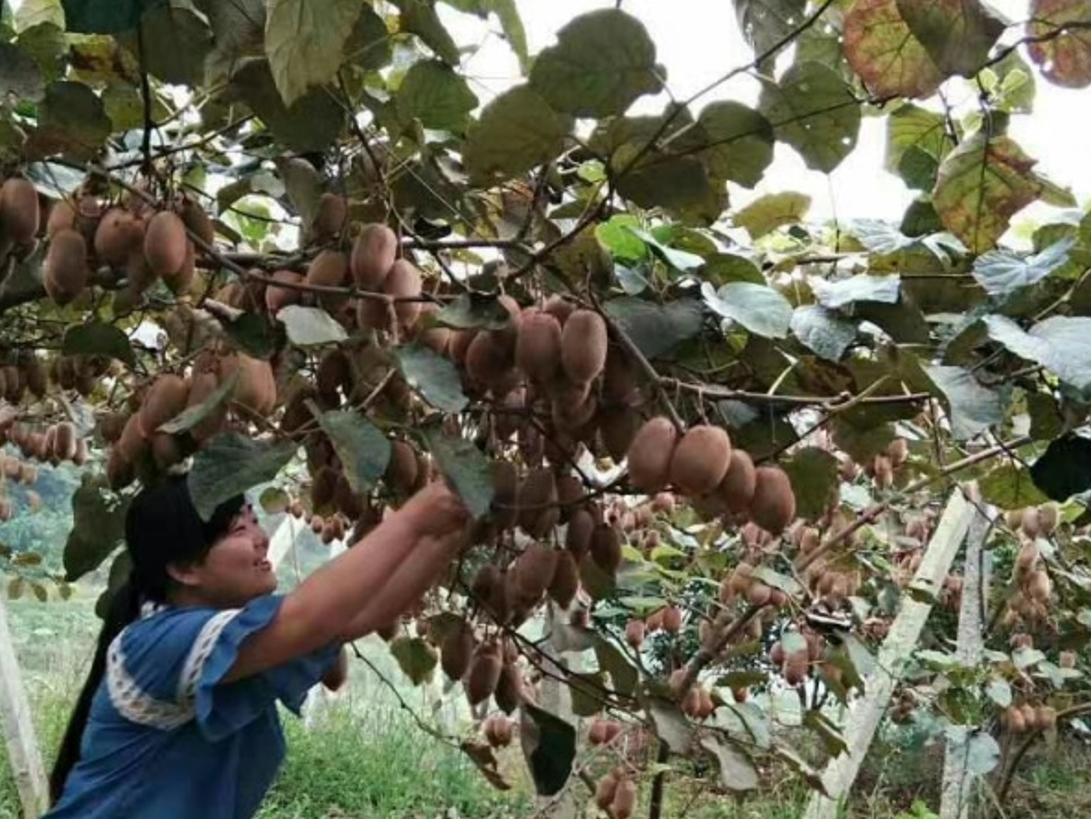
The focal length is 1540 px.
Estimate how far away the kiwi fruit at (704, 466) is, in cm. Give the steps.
Endpoints: (699, 425), (699, 499)
Physical size ~ 5.5 cm
Size in pixels = 499 - 425 = 74 px
Depth = focal length * physical size / size in pixels = 1540 * 5.5 / 74 = 114.5 cm
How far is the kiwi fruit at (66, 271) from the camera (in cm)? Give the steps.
Endpoints: (65, 228), (64, 304)
Physical size ~ 6.2 cm
Size in pixels = sqrt((65 - 64)**2 + (304 - 228)**2) = 76 px
Depth = focal length * physical size / size in pixels = 1540 * 6.2 / 76 = 125.6 cm
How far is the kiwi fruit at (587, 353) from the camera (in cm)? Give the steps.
Endpoints: (583, 309), (583, 388)
Physical size ~ 5.8 cm
Size in pixels = 388 - 309 = 79 px
Depth = focal length * physical size / size in pixels = 1540 * 5.8 / 79 = 113.1 cm
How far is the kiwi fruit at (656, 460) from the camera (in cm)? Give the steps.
Endpoints: (659, 417), (642, 493)
Physical size ~ 5.8 cm
Size in pixels = sqrt((659 - 642)**2 + (493 - 417)**2) = 78 px
Depth = focal length * physical size / size in pixels = 1540 * 5.8 / 78 = 114.5 cm
